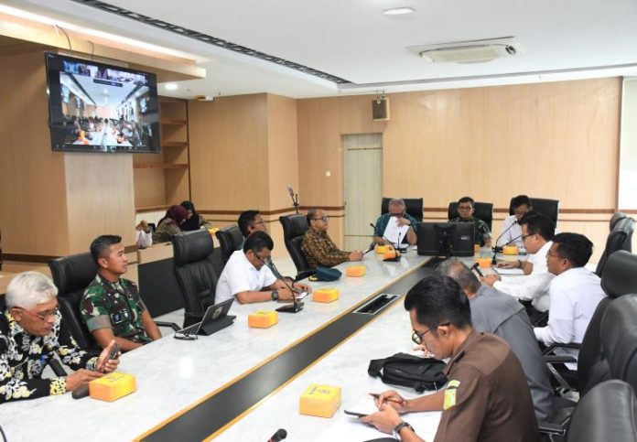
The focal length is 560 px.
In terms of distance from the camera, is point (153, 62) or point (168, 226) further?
point (168, 226)

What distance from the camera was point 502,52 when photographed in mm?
5453

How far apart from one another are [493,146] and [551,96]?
1.03 meters

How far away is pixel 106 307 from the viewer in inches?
115

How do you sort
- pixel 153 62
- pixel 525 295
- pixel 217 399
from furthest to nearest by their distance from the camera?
pixel 153 62
pixel 525 295
pixel 217 399

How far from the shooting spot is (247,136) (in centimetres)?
880

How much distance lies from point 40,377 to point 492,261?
3.40 m

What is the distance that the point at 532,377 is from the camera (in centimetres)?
201

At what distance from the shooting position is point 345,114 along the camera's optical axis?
29.9 ft

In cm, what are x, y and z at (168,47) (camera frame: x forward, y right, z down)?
(500, -134, -156)

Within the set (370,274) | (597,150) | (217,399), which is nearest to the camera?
(217,399)

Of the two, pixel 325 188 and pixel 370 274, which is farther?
pixel 325 188

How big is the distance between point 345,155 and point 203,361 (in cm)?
724

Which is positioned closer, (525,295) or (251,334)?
(251,334)

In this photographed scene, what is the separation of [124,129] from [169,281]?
162cm

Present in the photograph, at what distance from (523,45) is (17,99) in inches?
183

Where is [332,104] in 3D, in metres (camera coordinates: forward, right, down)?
(9.18, 0.23, -1.91)

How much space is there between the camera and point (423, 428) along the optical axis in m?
1.76

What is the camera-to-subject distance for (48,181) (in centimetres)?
470

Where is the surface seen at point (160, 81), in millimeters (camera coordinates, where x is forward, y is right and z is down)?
(6090, -1724, -1519)

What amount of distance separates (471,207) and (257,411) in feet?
14.7

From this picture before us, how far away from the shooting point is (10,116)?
15.8 feet

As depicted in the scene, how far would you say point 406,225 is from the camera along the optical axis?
19.5 feet
